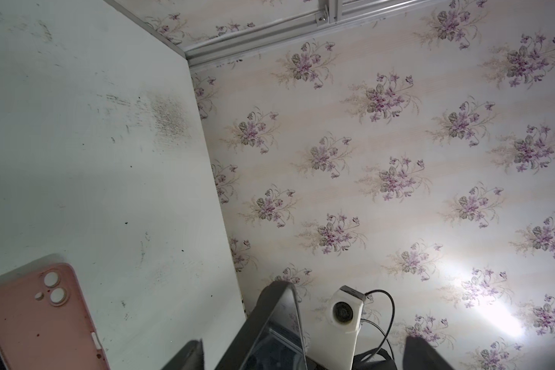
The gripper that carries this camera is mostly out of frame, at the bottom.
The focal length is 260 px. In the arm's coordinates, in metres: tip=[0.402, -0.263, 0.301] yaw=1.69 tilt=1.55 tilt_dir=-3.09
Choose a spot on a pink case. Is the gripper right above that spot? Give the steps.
Pink case: at (54, 358)
Going straight down, the gripper lands at: (256, 362)
Gap right in the image ≈ 0.098 m (measured parallel to the ground, though from here the point appears left of the landing spot)
Gap up in the image ≈ 0.099 m
Image right, in the arm's axes = (cos(yaw), sin(yaw)) = (cos(1.69), sin(1.69)) = (-0.119, 0.993)
Image up, in the arm's axes = (-sin(yaw), cos(yaw)) = (-0.993, -0.119)
Move = gap right × image right + gap up × image up = 0.098 × (-0.119, 0.993) + 0.099 × (-0.993, -0.119) = (-0.110, 0.086) m
New position = tip + move = (0.402, -0.263) + (-0.110, 0.086) = (0.292, -0.177) m
Length of the move = √((-0.110)² + 0.086²) = 0.140 m
Lined up (within 0.02 m)? 0.140 ≥ 0.02, so no
